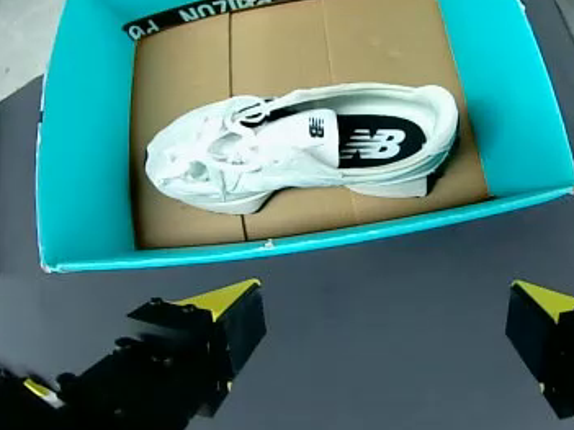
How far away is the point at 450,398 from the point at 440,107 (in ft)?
1.01

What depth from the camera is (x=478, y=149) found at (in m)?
0.30

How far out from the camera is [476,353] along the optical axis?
30.8 centimetres

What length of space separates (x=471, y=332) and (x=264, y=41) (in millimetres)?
396

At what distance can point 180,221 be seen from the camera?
364mm

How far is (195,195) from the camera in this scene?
1.021 ft

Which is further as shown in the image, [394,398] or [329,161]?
[394,398]

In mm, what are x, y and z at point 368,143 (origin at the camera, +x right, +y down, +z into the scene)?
(70, -62, 288)

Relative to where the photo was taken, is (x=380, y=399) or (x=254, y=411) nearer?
(x=380, y=399)

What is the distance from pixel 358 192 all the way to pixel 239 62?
0.660 feet

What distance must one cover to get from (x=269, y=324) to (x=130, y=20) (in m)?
0.39

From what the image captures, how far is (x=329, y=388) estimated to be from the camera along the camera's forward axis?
337 mm

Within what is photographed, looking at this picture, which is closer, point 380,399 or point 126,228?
point 380,399

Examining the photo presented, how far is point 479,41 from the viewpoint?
0.24 metres

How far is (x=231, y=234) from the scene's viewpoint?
35.3cm

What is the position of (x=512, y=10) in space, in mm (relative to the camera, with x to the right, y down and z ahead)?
(157, -149, 177)

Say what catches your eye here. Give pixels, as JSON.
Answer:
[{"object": "teal shoebox", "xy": [85, 136]}]

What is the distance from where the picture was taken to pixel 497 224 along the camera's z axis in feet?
1.01
